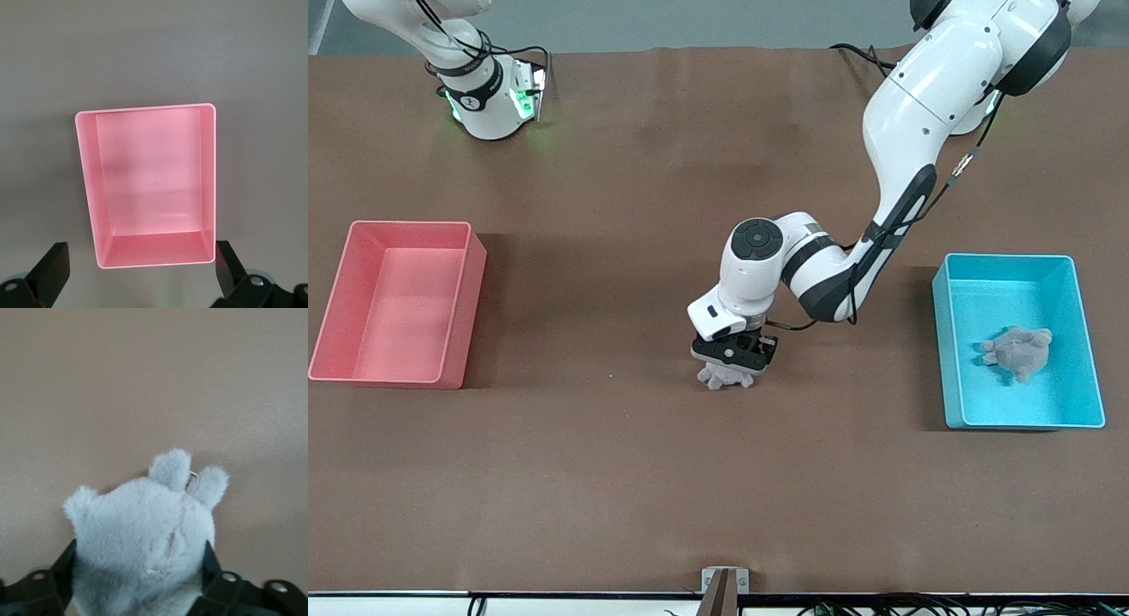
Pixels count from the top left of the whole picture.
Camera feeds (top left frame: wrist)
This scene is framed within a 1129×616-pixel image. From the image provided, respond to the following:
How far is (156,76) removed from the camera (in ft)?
1.639

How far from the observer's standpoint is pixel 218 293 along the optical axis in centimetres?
64.0

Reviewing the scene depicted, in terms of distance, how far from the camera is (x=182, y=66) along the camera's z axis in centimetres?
49.4

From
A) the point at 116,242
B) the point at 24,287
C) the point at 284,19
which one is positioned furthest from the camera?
the point at 116,242

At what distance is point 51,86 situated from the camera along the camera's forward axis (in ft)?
1.669

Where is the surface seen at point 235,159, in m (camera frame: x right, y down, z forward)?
(0.179, 0.012, 0.543)

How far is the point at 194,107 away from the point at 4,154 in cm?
42.6

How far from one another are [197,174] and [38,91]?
1.241ft

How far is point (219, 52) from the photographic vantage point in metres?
0.486

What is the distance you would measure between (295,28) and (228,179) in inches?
12.96

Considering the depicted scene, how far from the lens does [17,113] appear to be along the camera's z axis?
0.524 metres

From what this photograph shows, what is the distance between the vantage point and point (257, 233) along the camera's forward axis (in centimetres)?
59.1

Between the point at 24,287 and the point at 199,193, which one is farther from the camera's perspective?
the point at 199,193

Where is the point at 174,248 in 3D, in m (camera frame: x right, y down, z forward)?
(0.046, 0.208, 0.543)

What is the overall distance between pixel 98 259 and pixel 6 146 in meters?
0.314

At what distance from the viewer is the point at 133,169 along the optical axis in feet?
1.818

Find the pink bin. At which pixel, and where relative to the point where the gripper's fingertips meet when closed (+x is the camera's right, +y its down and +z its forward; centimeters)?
[209,179], offset (11.6, -0.9, 32.4)

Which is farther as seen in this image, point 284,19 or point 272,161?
point 272,161
